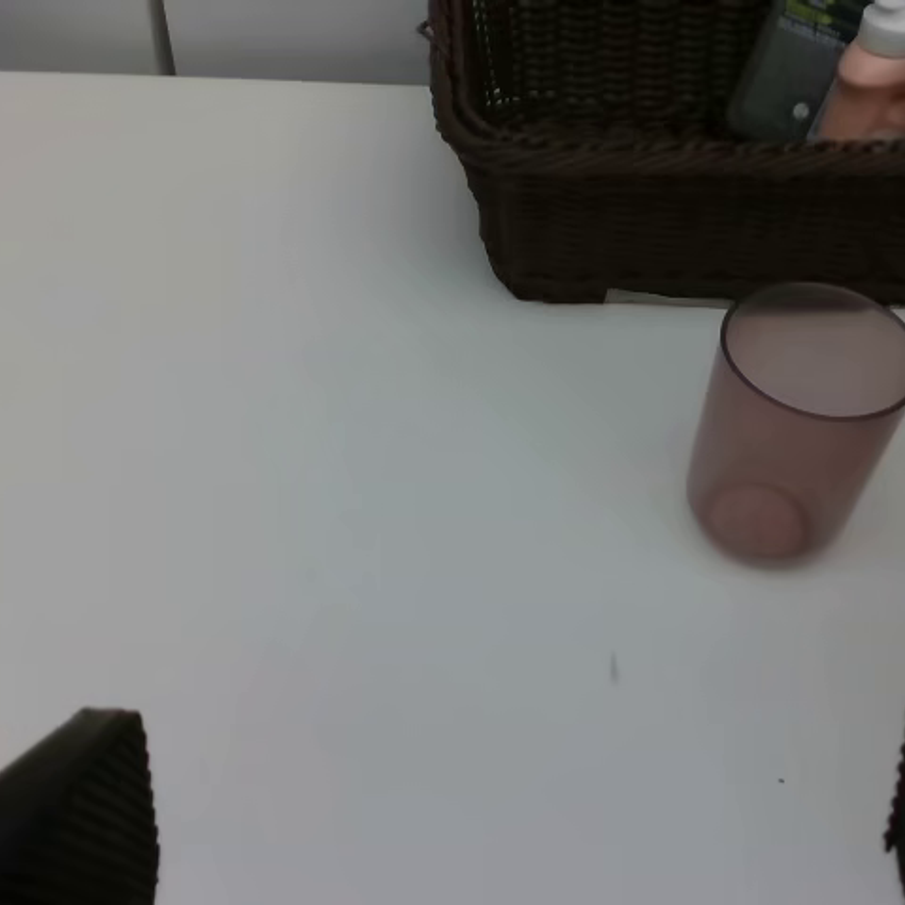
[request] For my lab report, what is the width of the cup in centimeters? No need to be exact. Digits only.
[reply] 6
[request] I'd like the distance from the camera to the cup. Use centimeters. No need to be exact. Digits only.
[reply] 38
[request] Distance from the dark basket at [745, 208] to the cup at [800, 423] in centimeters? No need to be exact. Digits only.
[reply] 14
